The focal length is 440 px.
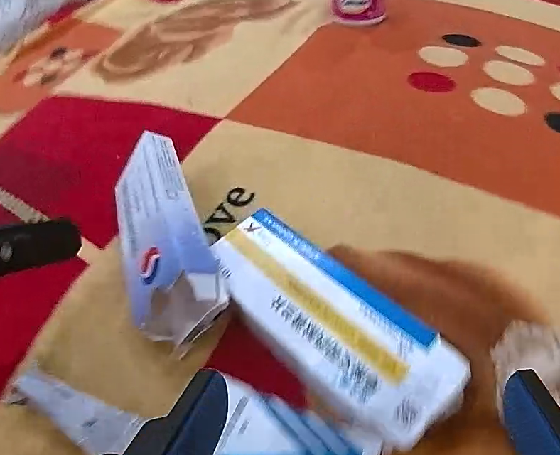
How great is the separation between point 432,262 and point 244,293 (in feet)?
0.293

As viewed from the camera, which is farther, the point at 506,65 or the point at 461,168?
the point at 506,65

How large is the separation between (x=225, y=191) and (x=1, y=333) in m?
0.167

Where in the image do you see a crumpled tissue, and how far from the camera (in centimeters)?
(558,362), 12.0 centimeters

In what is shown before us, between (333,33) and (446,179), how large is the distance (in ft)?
0.668

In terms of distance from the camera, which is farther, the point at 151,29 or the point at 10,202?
the point at 151,29

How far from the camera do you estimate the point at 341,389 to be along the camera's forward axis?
5.89 inches

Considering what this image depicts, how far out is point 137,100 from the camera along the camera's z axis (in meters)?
0.351

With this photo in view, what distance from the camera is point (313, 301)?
0.175 meters

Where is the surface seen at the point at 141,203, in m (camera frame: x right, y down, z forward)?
(-0.073, -0.013, 0.223)

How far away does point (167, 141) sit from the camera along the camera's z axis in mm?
250

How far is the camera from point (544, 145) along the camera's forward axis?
234 mm

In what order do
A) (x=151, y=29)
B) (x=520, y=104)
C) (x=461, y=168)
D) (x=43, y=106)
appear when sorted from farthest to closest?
(x=151, y=29)
(x=43, y=106)
(x=520, y=104)
(x=461, y=168)

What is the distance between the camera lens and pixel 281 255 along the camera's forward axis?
194 millimetres

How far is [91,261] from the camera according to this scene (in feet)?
0.805

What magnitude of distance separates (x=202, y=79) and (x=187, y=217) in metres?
0.187

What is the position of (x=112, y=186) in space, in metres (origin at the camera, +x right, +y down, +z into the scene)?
(-0.115, -0.029, 0.285)

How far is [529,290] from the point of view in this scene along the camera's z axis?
0.178 metres
